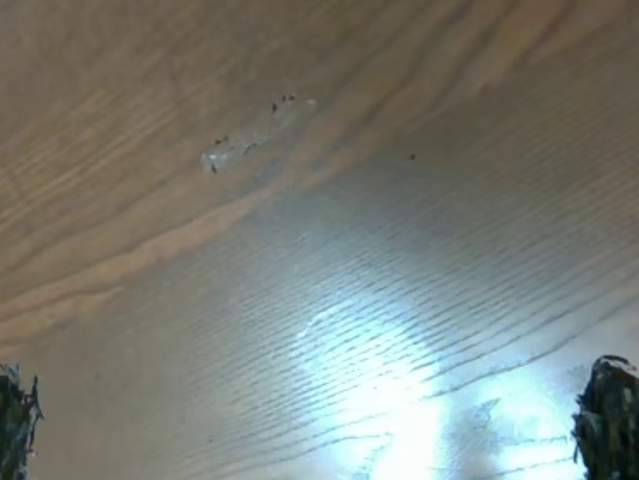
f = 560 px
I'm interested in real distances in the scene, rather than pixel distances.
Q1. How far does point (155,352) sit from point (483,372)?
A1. 22.6 centimeters

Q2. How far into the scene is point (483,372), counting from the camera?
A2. 36.8 centimeters

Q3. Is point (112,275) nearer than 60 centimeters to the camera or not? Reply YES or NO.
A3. YES

